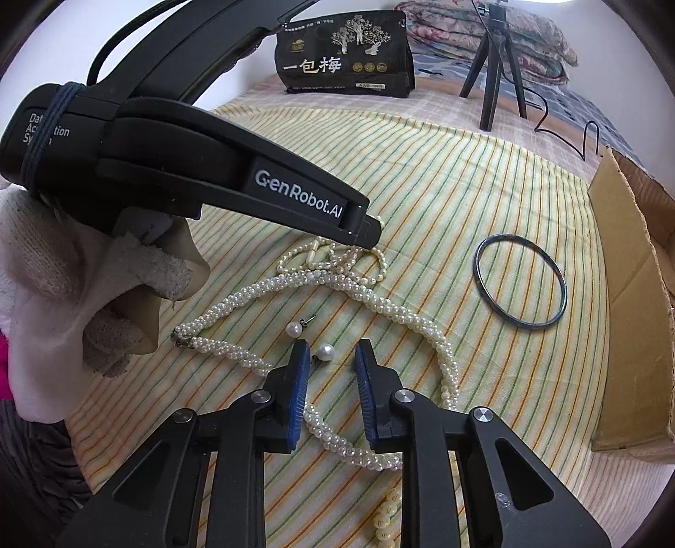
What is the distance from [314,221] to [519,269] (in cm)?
13.4

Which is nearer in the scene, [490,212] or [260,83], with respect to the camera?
[490,212]

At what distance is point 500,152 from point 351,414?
10.60 inches

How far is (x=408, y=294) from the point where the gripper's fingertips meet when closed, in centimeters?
5.0

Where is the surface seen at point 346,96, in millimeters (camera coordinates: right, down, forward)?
(22, -284, 328)

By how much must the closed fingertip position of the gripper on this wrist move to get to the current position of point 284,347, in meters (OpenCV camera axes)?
(-0.026, -0.001, 0.001)

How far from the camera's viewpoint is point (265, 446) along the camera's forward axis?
65 mm

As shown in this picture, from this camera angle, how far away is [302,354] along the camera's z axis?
0.108 meters

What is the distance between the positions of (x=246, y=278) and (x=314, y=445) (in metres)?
0.107

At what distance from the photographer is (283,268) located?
0.159m

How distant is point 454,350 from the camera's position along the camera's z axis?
11.5cm

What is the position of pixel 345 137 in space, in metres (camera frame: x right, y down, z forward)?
(0.013, -0.148, 0.240)

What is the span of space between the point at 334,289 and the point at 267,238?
0.065m

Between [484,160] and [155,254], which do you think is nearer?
[155,254]

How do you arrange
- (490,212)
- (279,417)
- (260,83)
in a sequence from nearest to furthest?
1. (279,417)
2. (490,212)
3. (260,83)

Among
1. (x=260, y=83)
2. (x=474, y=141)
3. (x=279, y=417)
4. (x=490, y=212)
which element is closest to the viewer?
(x=279, y=417)

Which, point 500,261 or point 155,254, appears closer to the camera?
point 155,254

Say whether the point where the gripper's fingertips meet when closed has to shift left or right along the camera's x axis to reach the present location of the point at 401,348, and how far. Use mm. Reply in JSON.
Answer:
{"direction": "right", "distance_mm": 33}

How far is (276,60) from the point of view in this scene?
0.333 meters

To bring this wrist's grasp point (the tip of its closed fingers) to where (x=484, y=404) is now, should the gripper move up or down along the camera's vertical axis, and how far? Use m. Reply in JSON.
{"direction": "down", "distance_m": 0.022}

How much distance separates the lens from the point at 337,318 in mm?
136

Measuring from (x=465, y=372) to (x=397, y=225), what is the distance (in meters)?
0.100

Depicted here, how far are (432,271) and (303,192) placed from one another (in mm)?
99

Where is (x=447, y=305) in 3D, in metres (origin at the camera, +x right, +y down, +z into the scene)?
(0.061, 0.013, 0.128)

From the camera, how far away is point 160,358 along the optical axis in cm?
13.8

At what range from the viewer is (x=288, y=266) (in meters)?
0.160

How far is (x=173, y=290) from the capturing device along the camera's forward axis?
82mm
